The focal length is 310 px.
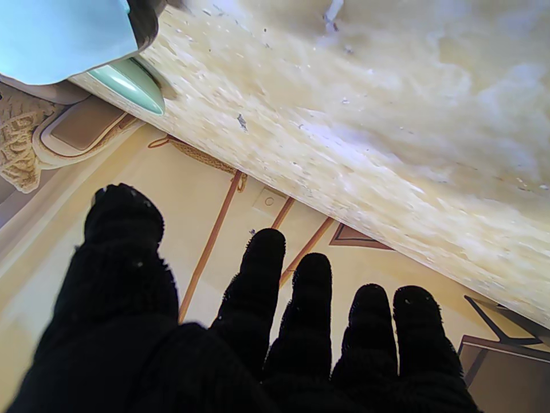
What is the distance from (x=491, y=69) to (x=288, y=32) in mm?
73

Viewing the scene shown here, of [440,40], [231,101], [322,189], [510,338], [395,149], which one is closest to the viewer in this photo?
[440,40]

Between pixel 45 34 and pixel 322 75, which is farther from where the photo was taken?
pixel 322 75

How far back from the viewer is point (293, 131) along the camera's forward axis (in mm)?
222

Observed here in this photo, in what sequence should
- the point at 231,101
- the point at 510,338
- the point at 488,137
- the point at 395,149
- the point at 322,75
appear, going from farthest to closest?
the point at 510,338 > the point at 231,101 > the point at 395,149 > the point at 322,75 > the point at 488,137

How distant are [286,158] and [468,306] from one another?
332 mm

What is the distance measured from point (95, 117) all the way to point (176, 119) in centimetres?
30.2

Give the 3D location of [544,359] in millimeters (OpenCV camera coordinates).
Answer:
(352, 200, 388)

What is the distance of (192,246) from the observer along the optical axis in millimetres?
518

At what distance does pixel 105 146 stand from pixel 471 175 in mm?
590

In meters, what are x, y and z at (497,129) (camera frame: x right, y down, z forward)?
(0.080, -0.028, 0.111)

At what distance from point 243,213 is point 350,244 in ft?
0.60

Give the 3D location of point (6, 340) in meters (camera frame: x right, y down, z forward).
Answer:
(-0.377, 0.188, 0.443)

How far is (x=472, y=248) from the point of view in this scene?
24.8 cm

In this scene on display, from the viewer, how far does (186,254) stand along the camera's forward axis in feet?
1.68

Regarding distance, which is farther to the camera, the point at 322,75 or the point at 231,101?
the point at 231,101

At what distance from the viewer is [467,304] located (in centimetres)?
41.3

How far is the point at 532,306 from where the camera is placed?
12.31 inches

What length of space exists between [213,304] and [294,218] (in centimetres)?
18.3

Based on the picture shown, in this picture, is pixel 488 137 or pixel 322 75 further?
pixel 322 75

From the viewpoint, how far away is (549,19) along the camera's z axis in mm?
69

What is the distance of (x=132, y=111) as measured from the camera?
504 mm

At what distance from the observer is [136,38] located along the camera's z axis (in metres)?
0.13
